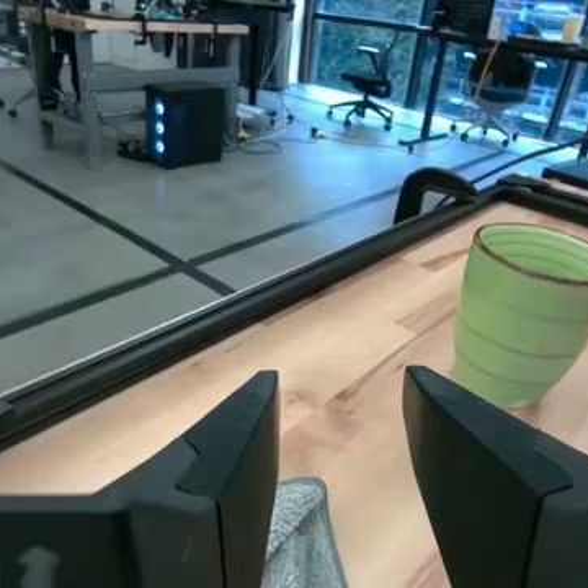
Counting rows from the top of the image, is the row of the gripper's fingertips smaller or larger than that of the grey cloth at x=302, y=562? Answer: smaller
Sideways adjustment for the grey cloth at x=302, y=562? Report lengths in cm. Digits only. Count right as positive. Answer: -0.5
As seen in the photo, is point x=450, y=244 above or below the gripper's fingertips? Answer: above
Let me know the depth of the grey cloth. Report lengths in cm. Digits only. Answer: 23.0
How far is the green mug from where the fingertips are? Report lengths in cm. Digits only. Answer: 23.0
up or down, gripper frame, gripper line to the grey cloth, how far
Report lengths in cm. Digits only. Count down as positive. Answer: 13.1
